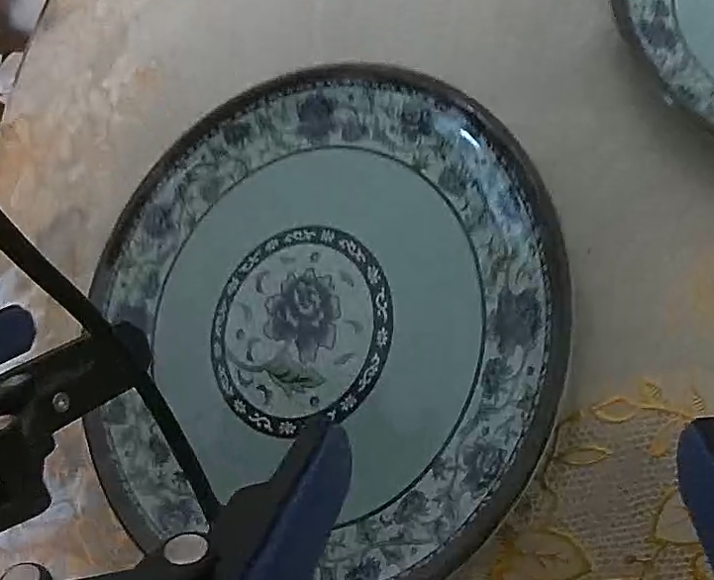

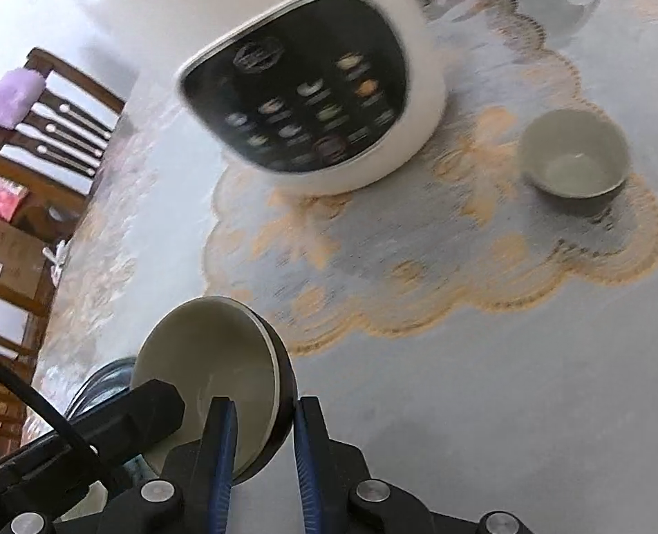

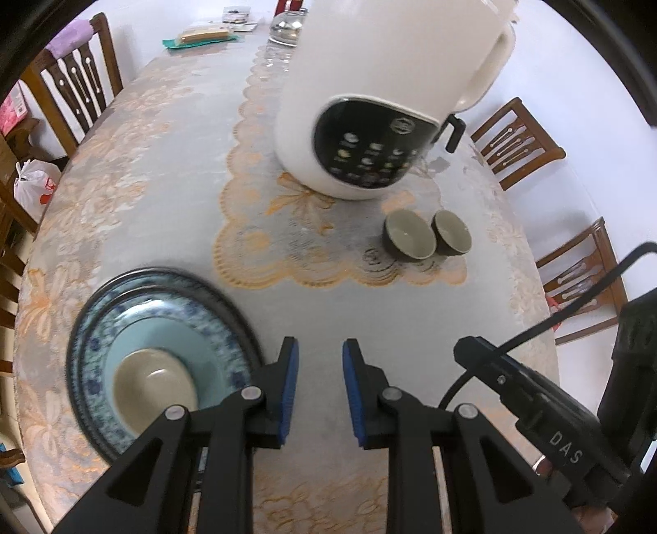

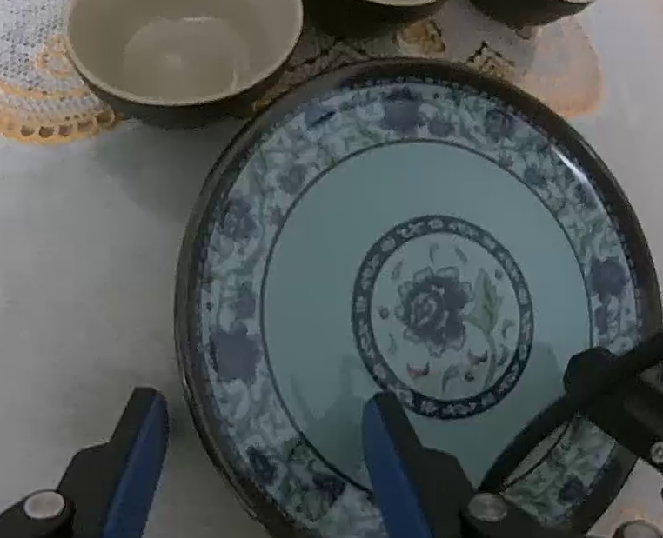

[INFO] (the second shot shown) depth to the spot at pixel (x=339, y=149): 22 cm
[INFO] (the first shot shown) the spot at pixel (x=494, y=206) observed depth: 17 cm
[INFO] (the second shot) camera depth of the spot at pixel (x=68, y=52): 104 cm
